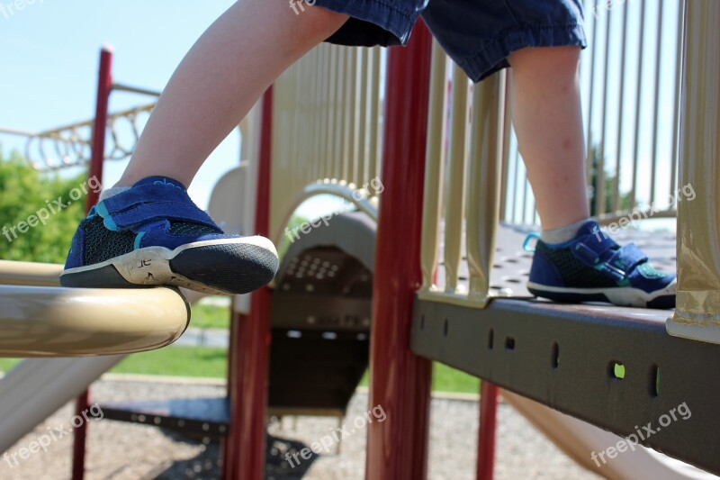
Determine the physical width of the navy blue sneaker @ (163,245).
A gripper closing on the navy blue sneaker @ (163,245) needs an opening of about 8 cm.

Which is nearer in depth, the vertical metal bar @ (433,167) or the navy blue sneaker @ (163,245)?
Between the vertical metal bar @ (433,167) and the navy blue sneaker @ (163,245), the one that comes first in depth is the navy blue sneaker.

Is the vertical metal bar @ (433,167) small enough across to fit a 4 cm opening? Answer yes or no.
yes

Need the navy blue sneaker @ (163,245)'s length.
The length of the navy blue sneaker @ (163,245) is about 16 cm.

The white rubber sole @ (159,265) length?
The object referred to as the white rubber sole @ (159,265) is roughly 17 cm long.

